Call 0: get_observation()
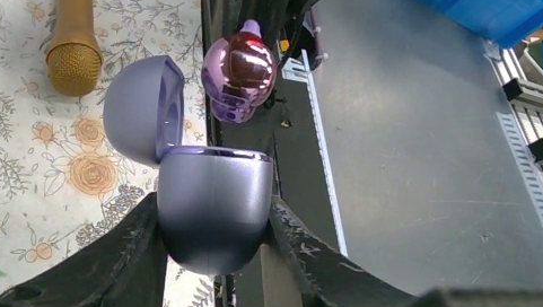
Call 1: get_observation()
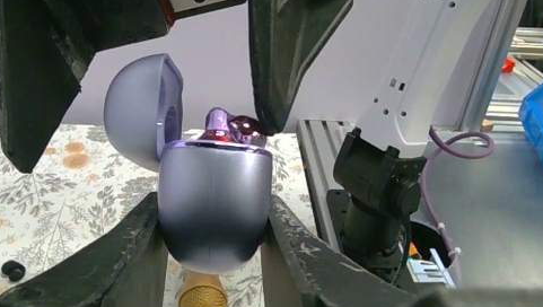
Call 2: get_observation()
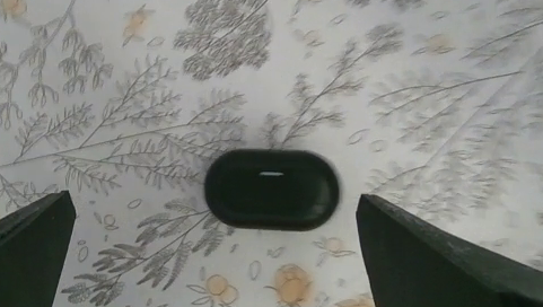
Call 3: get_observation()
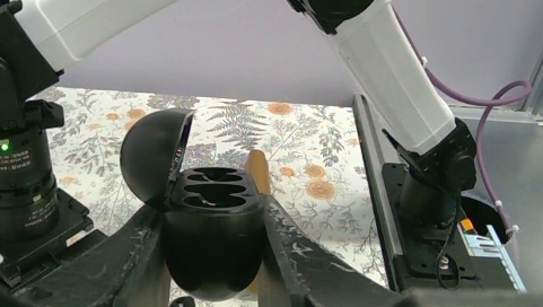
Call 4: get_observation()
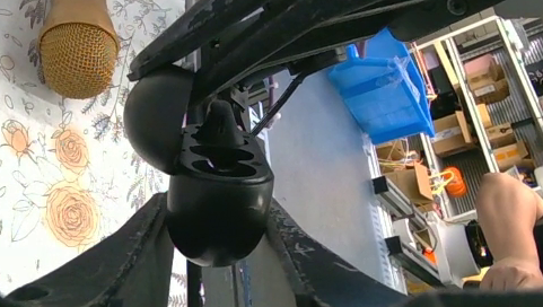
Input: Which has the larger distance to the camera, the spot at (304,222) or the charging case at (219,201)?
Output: spot at (304,222)
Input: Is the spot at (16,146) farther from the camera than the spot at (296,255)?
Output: Yes.
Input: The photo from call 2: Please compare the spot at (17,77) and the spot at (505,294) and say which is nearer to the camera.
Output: spot at (505,294)
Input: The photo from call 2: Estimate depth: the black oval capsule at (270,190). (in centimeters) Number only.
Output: 23.4
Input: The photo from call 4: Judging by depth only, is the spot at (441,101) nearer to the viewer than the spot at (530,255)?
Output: No.
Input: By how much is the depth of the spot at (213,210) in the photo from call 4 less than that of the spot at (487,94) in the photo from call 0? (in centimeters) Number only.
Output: 67.8
